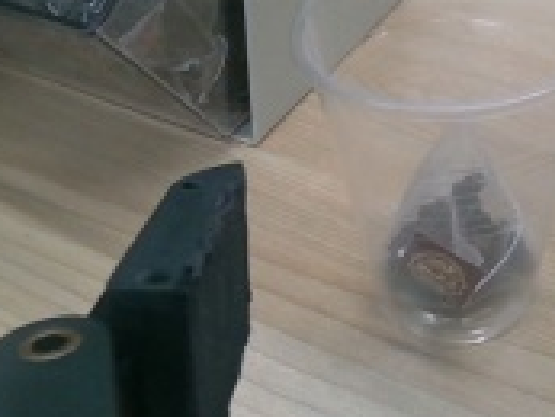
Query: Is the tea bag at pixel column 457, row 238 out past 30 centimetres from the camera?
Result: No
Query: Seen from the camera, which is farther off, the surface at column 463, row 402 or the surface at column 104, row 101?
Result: The surface at column 104, row 101
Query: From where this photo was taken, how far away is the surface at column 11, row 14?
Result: 22.6 centimetres
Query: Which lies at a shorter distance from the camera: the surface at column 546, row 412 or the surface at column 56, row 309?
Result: The surface at column 546, row 412
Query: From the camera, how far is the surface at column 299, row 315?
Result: 21.6 centimetres
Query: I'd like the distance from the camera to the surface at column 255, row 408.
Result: 19.7 centimetres
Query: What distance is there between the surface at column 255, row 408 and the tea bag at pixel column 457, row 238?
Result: 7.5 centimetres
